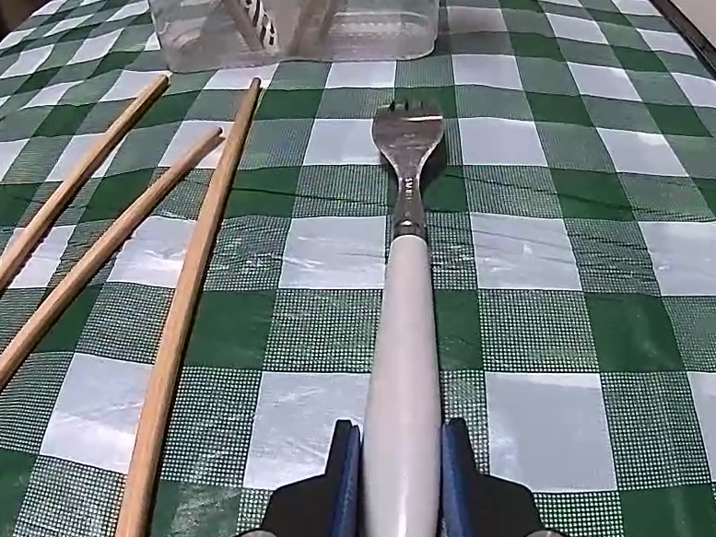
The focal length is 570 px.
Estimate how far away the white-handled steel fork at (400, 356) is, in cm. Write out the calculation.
Actual span ≈ 1.5 cm
Edges: (373, 356), (437, 358)
Span in pixels = sqrt((437 - 373)^2 + (358 - 356)^2) = 64 px
Distance from the camera = focal length * actual span / span in pixels = 570 * 1.5 / 64 = 13.4 cm
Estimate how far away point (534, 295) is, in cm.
15.9
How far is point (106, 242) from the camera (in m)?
0.17
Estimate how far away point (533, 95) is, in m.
0.23
